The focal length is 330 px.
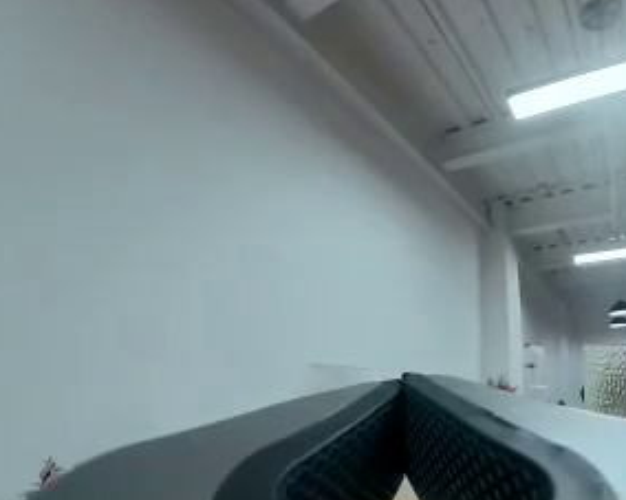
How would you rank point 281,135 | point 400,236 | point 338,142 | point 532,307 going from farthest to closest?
point 532,307 → point 400,236 → point 338,142 → point 281,135

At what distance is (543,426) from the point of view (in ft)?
0.200

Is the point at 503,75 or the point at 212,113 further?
the point at 503,75

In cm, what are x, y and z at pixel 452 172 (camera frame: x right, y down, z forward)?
(104.9, -58.1, 231.1)

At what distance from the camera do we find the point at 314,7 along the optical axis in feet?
4.117

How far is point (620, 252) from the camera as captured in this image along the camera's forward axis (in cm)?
251.6

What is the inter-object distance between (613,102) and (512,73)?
27.75 inches

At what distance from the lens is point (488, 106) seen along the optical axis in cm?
183.8

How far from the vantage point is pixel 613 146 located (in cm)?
176.6

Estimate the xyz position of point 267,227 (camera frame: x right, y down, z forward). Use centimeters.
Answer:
(-17.8, -8.5, 133.6)

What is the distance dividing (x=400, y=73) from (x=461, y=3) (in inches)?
23.51

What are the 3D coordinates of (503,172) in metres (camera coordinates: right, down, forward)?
(1.645, -0.656, 2.510)

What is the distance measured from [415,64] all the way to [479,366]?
2.386 metres

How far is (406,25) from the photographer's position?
1.450m

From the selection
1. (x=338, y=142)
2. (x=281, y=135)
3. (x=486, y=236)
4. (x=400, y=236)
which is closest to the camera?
(x=281, y=135)

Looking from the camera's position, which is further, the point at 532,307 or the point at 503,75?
the point at 532,307

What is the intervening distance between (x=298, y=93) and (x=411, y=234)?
1066 millimetres

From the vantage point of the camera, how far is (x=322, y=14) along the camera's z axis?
4.692 feet

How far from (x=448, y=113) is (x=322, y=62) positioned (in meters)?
1.040

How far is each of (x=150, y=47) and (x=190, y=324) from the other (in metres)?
0.956

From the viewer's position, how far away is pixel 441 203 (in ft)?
7.562

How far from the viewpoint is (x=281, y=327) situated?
1335mm

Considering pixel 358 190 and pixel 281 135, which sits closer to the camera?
pixel 281 135
